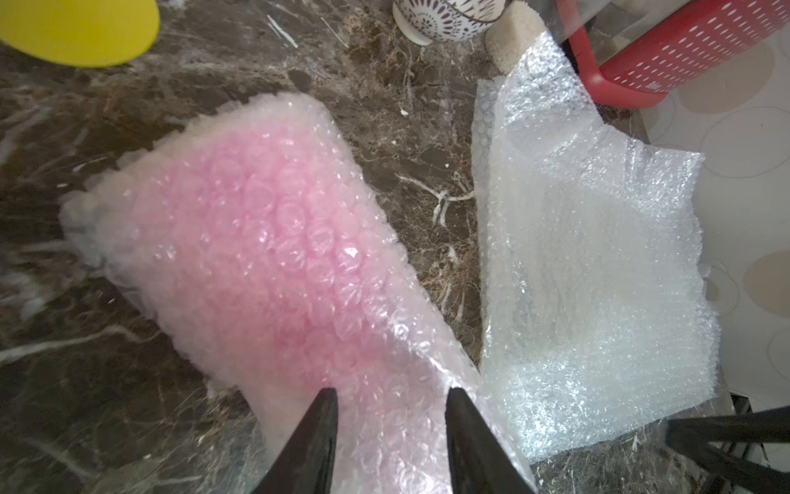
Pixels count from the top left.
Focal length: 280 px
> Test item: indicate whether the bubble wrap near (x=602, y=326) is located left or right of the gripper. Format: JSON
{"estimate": "right"}
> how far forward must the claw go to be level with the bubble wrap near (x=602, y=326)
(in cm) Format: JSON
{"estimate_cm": 16.0}
